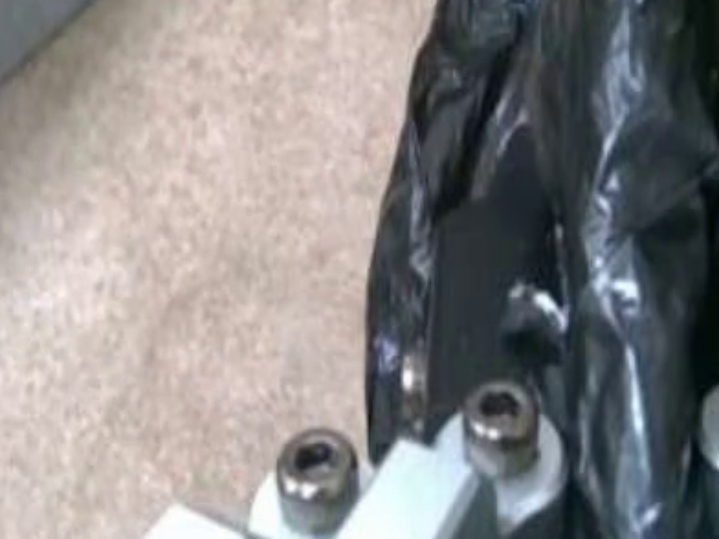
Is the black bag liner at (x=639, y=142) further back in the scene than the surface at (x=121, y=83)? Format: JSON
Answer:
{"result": false}
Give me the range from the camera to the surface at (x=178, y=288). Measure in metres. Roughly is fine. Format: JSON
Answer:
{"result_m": 0.49}
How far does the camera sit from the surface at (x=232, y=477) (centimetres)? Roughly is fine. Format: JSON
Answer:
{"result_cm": 44}
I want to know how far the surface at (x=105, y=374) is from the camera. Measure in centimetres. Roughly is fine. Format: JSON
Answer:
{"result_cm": 48}
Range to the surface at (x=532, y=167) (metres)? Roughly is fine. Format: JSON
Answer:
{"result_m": 0.13}
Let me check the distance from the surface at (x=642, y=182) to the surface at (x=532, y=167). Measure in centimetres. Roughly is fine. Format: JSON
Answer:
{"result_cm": 3}
